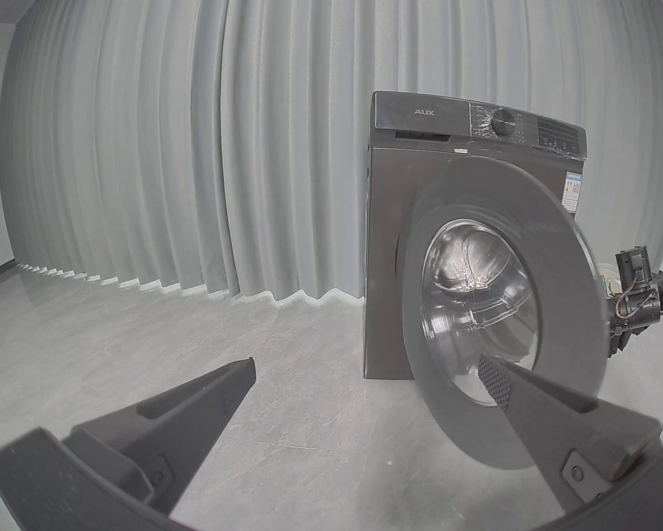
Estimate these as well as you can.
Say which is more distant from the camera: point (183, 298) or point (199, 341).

Point (183, 298).

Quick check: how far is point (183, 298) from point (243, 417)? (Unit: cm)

87.8 cm.

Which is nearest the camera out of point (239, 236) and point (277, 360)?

Point (277, 360).

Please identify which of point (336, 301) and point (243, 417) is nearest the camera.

Point (243, 417).

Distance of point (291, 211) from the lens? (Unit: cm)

110.8 cm.

